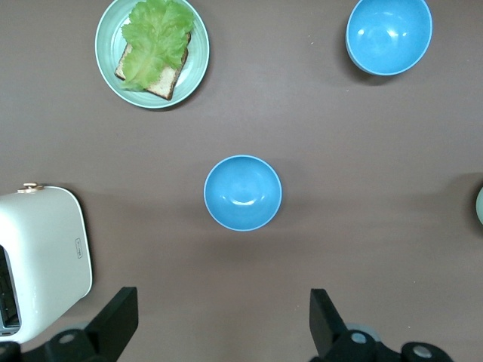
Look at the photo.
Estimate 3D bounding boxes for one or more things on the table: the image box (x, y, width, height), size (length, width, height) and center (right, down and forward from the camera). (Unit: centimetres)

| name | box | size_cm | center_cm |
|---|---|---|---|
| blue bowl | [204, 155, 78, 77] | [13.3, 13.3, 4.4] | [0.3, 1.9, 53.9] |

